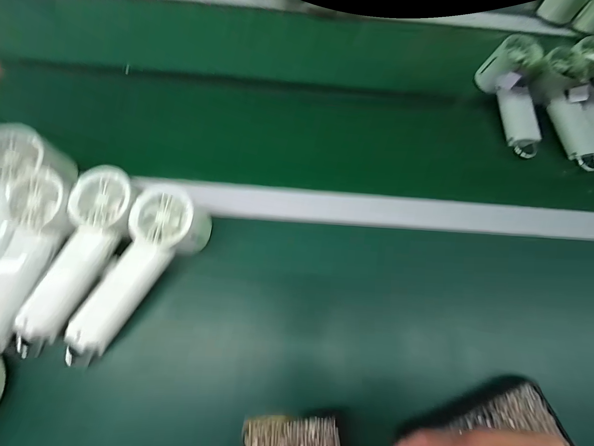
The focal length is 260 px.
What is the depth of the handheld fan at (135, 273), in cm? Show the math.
Endpoints: (207, 212), (65, 363)
Physical size ≈ 21.0 cm
Size in pixels = √((207 - 65)² + (363 - 212)²) = 207 px
Distance from the camera = focal length · physical size / size in pixels = 260 · 21.0 / 207 = 26.4 cm
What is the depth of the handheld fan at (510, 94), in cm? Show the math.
Endpoints: (521, 33), (519, 157)
Physical size ≈ 19.3 cm
Size in pixels = √((521 - 519)² + (157 - 33)²) = 124 px
Distance from the camera = focal length · physical size / size in pixels = 260 · 19.3 / 124 = 40.5 cm
